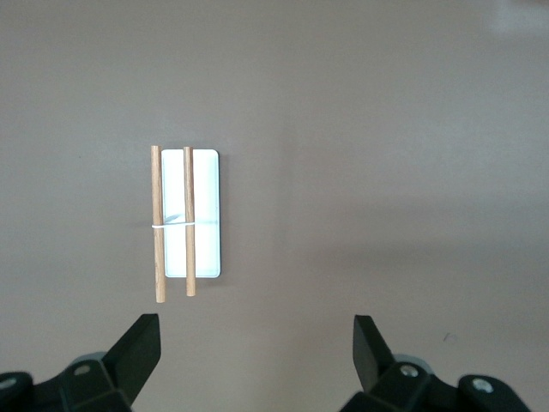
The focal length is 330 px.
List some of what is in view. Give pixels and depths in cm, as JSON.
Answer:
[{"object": "white tray", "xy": [207, 249], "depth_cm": 62.5}]

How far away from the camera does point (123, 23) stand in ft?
1.96

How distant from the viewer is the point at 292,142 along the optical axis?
2.021 feet

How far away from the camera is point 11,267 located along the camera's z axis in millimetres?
636

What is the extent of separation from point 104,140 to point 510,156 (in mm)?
762

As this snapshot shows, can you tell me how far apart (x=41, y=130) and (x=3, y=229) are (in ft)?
0.67

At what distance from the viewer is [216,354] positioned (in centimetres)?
65.4

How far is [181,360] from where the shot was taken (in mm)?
654

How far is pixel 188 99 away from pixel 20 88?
1.016 feet

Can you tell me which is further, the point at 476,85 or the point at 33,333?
the point at 33,333

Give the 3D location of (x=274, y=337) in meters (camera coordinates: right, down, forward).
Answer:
(-0.004, 0.251, 0.651)

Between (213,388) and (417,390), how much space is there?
66.1 centimetres

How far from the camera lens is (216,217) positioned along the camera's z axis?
2.032 ft

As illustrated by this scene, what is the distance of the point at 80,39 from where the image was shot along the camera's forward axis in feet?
1.96

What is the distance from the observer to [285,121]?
0.61m

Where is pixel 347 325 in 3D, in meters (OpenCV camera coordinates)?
(0.138, 0.227, 0.649)

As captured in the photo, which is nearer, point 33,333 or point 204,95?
point 204,95
